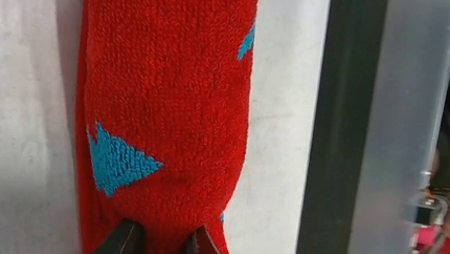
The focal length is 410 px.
Query: Are my fingertips within 4.1 centimeters of the red towel at pixel (163, 80)?
Result: no
